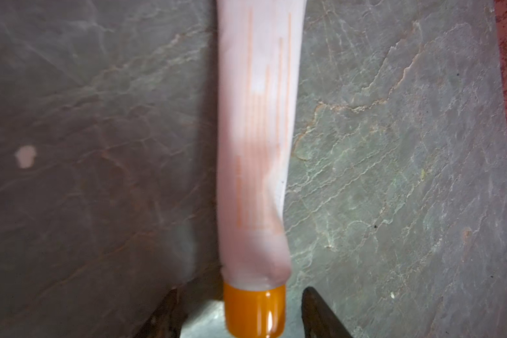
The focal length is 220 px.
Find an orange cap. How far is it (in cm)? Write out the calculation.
Position in the image: (254, 310)
Edges: (224, 312), (284, 314)
Apparent size = sqrt((284 - 224)^2 + (314 - 312)^2) = 60 px
Real size: about 2.5 cm
Distance = focal length * real size / apparent size = 220 * 2.5 / 60 = 9.2 cm
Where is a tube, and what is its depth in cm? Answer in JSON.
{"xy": [260, 8], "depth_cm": 9.7}
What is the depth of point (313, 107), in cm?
13.5
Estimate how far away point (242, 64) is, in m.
0.094
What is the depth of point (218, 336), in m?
0.108
